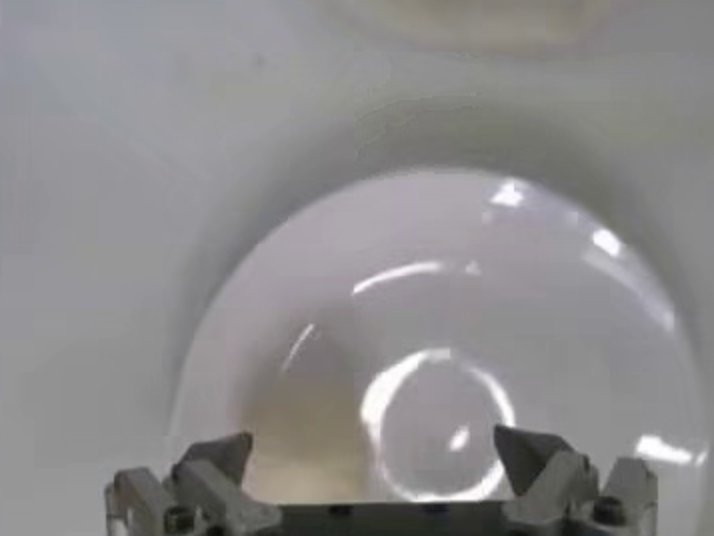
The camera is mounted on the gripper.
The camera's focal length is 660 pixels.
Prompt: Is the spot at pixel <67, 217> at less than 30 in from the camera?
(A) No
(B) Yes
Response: B

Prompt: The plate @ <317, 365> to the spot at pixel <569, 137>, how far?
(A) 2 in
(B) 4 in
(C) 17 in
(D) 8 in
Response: D

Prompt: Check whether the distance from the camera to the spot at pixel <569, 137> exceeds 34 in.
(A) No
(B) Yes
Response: A

